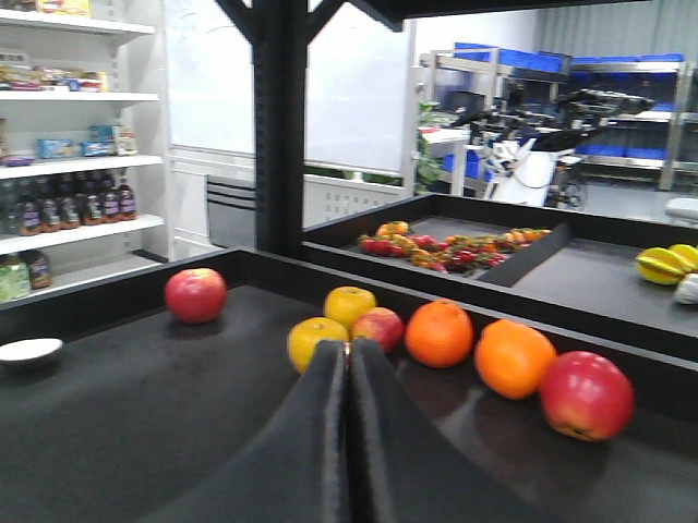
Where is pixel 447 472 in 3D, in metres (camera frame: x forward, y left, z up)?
(0.069, -0.013, -0.029)

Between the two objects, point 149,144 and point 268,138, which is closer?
point 268,138

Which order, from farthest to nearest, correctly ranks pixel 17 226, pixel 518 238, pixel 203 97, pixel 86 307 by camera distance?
pixel 17 226, pixel 203 97, pixel 518 238, pixel 86 307

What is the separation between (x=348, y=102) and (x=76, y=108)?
62.39 inches

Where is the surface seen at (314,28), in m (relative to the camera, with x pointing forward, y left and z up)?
(1.034, 0.061, 0.411)

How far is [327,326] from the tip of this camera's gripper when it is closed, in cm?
60.8

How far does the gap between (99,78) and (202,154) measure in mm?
648

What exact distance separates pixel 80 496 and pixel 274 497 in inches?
21.22

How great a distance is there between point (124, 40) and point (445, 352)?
243.5cm

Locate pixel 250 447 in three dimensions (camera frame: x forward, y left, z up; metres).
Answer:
(0.075, 0.013, -0.028)

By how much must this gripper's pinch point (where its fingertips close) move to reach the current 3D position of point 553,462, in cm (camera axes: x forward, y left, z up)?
(45.2, -21.8, -20.1)

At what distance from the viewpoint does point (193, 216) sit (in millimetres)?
2371

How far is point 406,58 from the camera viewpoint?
60.13 inches

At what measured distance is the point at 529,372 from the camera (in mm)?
648

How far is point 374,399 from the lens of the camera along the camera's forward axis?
90 millimetres

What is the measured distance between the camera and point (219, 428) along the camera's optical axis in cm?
60.7

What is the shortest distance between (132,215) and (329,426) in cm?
270.5

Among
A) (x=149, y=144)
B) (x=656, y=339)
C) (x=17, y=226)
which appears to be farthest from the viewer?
(x=149, y=144)

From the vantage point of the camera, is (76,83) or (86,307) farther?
(76,83)

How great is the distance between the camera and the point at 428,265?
1145 mm

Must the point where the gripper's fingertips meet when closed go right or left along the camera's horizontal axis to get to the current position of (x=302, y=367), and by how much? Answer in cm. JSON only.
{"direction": "left", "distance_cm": 5.7}

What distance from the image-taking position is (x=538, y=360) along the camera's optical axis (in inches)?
25.74

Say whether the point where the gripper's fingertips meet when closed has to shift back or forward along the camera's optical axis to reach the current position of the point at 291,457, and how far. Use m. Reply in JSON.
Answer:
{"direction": "back", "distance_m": 0.048}

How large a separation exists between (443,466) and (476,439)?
0.583 meters

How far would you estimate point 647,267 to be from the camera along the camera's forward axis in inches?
44.20

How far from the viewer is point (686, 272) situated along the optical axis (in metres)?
1.085

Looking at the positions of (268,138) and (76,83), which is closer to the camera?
(268,138)
